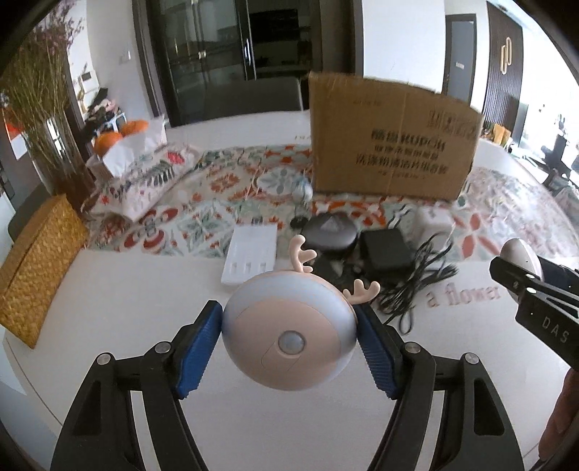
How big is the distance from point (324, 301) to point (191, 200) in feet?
0.95

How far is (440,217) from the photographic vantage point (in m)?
0.19

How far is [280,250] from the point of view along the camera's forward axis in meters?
0.24

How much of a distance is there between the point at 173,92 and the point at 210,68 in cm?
36.3

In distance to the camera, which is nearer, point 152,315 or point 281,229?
point 152,315

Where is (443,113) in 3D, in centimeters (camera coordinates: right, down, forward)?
(17.7, -15.0, 17.1)

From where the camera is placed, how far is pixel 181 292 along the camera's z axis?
0.21 metres

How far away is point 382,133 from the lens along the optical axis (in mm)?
216

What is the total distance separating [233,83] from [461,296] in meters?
0.86

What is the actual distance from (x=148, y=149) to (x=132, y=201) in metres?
0.13

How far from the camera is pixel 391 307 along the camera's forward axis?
0.17 meters

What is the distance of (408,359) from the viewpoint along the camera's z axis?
6.5 cm

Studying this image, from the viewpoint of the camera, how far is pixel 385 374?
0.07m

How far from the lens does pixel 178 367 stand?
0.06 m

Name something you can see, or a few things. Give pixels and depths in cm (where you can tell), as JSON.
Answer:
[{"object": "white flat box", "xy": [251, 257], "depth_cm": 21.2}, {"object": "woven mat", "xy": [36, 268]}, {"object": "dark round case", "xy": [329, 233], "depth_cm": 21.1}, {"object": "patterned tissue pouch", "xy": [144, 180], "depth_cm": 28.6}, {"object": "open cardboard box", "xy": [391, 141], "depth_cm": 22.1}, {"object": "round pink deer-antler night light", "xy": [287, 334], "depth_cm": 8.7}]

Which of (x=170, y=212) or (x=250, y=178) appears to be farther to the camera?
(x=250, y=178)

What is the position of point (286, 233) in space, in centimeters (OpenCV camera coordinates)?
(-0.1, -1.5, 25.3)

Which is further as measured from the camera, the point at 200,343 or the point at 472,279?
the point at 472,279
